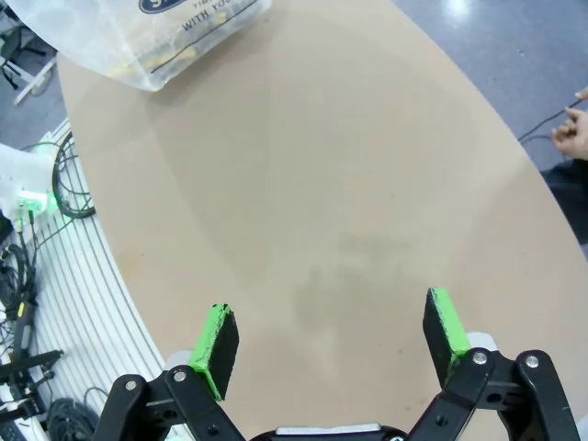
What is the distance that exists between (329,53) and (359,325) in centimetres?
41.1

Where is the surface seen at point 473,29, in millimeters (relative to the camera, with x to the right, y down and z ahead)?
(856, -962, 1282)

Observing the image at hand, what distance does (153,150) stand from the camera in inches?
19.02

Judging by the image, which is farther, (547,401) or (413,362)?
(413,362)

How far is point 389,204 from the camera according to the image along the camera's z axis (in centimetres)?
42.7

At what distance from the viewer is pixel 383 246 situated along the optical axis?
0.416 m

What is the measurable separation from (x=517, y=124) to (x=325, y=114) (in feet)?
3.856

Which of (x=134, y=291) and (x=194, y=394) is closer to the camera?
(x=194, y=394)

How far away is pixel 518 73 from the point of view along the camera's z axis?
47.71 inches

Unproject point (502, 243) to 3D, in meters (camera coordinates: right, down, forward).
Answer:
(0.278, 0.024, 0.399)

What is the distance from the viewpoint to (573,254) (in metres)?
0.381

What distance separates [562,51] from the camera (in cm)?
121.0

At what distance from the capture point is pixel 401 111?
17.85 inches

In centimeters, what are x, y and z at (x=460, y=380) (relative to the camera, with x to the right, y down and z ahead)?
(4.3, 4.1, 7.5)

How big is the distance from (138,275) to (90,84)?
0.418 metres

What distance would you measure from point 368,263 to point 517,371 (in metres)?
0.340

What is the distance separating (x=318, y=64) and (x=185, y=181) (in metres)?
0.273

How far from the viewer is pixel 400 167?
436mm

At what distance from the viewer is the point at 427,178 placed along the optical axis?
0.429 metres

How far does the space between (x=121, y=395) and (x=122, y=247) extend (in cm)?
43.3

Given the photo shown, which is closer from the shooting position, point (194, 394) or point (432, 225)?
point (194, 394)
